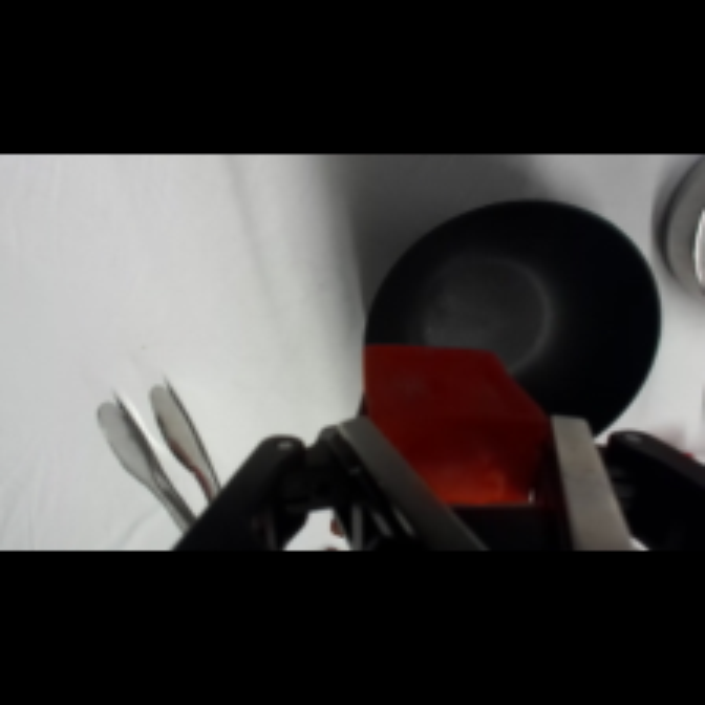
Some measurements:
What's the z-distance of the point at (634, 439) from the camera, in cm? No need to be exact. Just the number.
11
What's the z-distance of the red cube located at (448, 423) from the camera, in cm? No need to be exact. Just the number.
11
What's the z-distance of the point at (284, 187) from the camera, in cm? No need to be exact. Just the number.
27
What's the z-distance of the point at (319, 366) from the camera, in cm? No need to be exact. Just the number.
32
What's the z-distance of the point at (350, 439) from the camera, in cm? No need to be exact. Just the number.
10
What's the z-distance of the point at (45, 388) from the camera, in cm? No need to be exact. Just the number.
34
